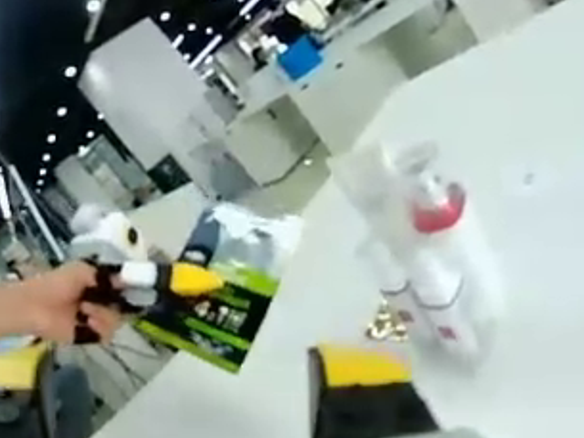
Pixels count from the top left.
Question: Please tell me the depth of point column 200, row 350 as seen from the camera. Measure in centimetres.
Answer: 34.4 centimetres

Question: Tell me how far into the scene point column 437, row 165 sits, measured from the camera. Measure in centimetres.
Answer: 26.3 centimetres

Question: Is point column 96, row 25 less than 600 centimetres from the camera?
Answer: Yes

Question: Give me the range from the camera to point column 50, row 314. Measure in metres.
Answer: 0.351 metres

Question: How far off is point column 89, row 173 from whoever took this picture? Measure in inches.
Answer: 177.5 inches

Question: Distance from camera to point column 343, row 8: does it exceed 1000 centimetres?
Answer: No

